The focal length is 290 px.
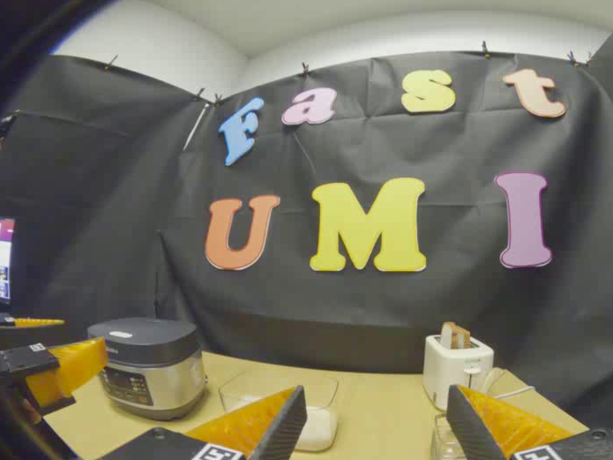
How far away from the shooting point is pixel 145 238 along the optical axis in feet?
3.86

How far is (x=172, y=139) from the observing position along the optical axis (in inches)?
52.60

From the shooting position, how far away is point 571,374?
0.44 metres

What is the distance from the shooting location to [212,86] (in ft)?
5.07

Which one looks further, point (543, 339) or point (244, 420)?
point (543, 339)

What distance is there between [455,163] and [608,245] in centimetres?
53.9

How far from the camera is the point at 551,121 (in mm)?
634

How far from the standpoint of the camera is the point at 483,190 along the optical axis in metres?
0.70

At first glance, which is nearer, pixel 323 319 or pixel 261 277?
pixel 323 319

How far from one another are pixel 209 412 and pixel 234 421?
0.53 m

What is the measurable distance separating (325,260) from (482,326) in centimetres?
51.7

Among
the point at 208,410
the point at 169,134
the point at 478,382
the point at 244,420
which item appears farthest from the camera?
the point at 169,134

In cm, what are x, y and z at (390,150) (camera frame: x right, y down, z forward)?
(25.5, -30.1, 88.9)

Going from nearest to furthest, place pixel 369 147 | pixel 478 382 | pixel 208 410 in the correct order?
pixel 478 382 < pixel 208 410 < pixel 369 147

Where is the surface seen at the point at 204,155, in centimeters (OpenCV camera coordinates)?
(-51.0, -42.4, 132.8)

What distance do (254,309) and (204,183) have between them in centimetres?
69.0

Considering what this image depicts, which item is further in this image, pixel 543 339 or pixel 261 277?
pixel 261 277

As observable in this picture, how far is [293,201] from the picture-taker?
1003 millimetres

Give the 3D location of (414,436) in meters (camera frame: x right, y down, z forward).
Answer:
(0.173, 0.406, 0.359)

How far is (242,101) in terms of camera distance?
4.501ft

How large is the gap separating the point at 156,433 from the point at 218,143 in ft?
4.64

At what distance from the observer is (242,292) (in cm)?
99.5

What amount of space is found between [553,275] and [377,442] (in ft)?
2.17
